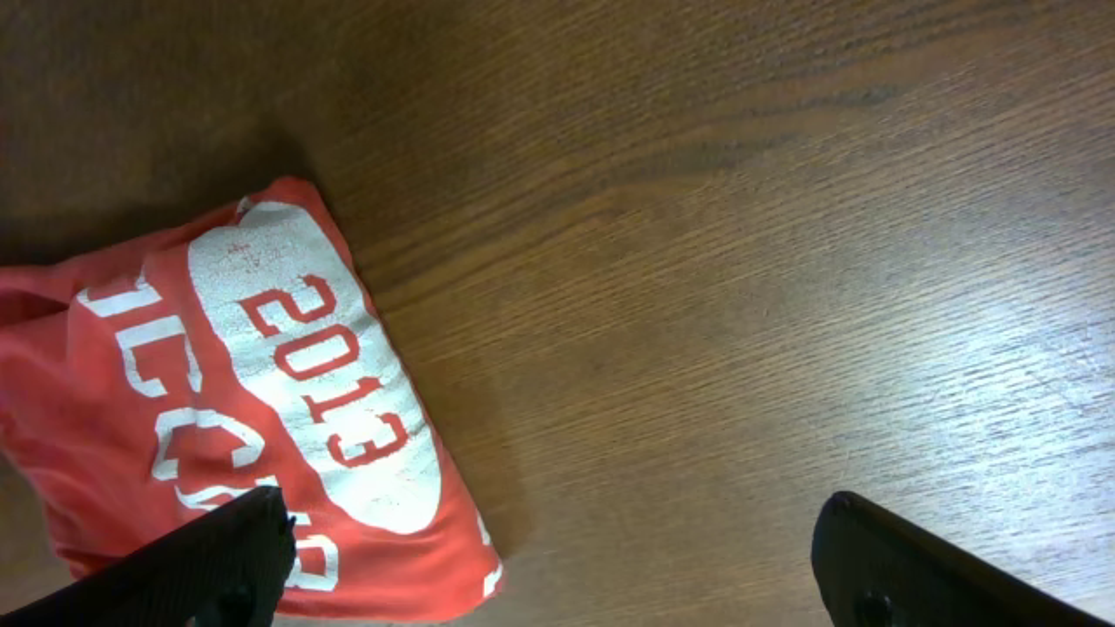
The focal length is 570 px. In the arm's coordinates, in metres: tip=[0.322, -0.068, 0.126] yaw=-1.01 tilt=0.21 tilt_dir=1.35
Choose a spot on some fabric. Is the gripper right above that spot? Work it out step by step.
Fabric: at (202, 375)
Where the gripper would land: (606, 306)
Gap right in the picture ≈ -0.146 m
Gap up in the picture ≈ -0.022 m
Picture right, in the arm's axes = (cos(yaw), sin(yaw)) = (cos(-1.01), sin(-1.01)) = (0.532, -0.847)
Picture up, in the arm's axes = (-sin(yaw), cos(yaw)) = (0.847, 0.532)
Move = gap right × picture right + gap up × picture up = -0.146 × (0.532, -0.847) + (-0.022) × (0.847, 0.532) = (-0.096, 0.112) m
Goal = tip + move = (0.322, -0.068) + (-0.096, 0.112) = (0.226, 0.044) m
Distance to move = √((-0.096)² + 0.112²) = 0.148 m
Lined up (within 0.02 m)? 0.148 ≥ 0.02, so no
